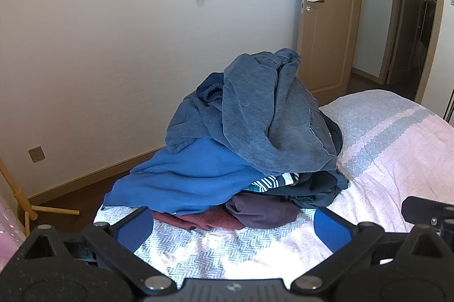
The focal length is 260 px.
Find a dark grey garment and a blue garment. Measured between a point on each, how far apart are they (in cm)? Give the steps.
Dark grey garment: at (258, 210), depth: about 58.7 cm
Blue garment: at (189, 181), depth: about 59.5 cm
Difference across the image: about 17.5 cm
Depth difference = 59.5 - 58.7 = 0.8 cm
Distance = sqrt(difference across the image^2 + depth difference^2) = sqrt(17.5^2 + 0.8^2) = 17.5 cm
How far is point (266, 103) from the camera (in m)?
0.547
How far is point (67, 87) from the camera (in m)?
1.017
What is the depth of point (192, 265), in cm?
53.4
